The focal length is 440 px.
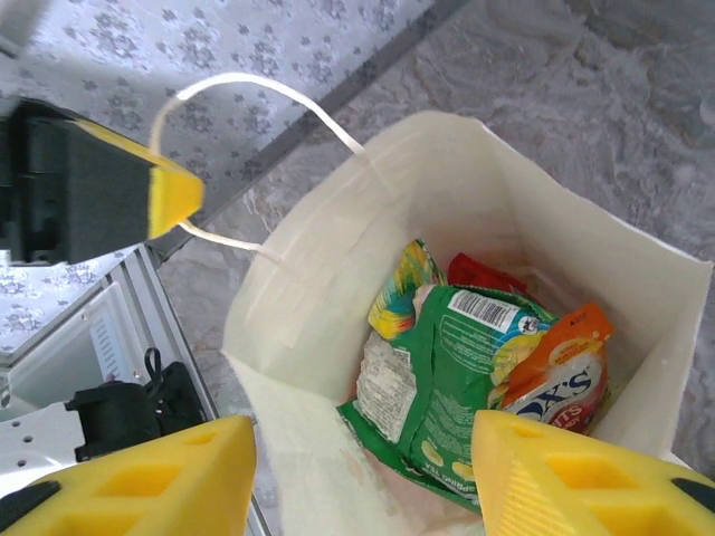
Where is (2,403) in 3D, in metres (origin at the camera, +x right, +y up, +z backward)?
(-0.507, -0.193, -0.616)

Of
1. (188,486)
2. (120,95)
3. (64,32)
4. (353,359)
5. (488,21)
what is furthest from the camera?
(488,21)

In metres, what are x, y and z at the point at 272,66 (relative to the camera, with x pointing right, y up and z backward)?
(-0.115, 0.267, -0.573)

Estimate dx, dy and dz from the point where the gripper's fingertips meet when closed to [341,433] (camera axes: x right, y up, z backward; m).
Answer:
(-0.013, -0.077, -0.202)

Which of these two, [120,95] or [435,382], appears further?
[120,95]

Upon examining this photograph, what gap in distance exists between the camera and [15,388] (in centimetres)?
64.9

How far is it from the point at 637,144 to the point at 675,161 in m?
0.038

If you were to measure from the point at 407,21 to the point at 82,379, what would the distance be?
693mm

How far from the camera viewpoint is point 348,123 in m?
0.595

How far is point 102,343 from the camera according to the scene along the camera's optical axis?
0.616 m

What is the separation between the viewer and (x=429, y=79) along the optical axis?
571 mm

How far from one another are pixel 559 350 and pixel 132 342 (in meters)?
0.548

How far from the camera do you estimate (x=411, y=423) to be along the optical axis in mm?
284

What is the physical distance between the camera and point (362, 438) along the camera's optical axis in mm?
313

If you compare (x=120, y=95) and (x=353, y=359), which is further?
(x=120, y=95)

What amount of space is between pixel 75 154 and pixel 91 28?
1.221ft

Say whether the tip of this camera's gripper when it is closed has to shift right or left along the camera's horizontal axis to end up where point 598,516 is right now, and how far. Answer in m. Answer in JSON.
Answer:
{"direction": "right", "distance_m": 0.031}

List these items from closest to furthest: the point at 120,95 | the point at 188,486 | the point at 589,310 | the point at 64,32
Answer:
the point at 188,486 → the point at 589,310 → the point at 64,32 → the point at 120,95

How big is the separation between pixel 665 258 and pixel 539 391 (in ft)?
0.407

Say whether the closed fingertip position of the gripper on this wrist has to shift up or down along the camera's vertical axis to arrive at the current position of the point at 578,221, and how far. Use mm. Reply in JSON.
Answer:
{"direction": "up", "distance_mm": 58}

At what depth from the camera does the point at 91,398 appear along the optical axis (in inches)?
15.24

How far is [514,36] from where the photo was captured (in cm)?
54.6

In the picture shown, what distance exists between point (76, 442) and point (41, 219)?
0.266 meters

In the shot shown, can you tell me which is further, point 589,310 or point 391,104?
point 391,104

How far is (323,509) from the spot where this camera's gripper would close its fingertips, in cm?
13.4

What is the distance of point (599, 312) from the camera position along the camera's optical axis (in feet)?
0.864

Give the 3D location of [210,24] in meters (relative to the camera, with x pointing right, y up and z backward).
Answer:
(-0.171, 0.282, -0.498)
